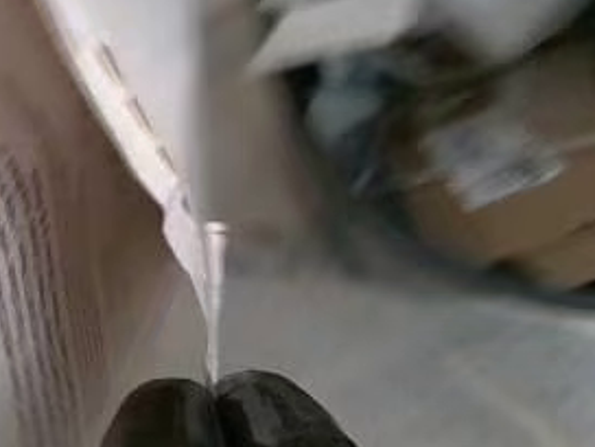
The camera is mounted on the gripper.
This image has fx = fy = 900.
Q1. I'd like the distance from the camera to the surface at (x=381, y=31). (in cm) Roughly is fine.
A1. about 39 centimeters

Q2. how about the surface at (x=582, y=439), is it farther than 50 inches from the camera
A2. no

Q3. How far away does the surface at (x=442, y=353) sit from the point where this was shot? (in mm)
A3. about 652 millimeters

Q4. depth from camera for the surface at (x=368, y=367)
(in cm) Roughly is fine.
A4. about 65 centimeters

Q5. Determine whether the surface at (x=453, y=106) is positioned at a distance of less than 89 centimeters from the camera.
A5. yes

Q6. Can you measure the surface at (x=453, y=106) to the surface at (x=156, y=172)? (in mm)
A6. about 460 millimeters

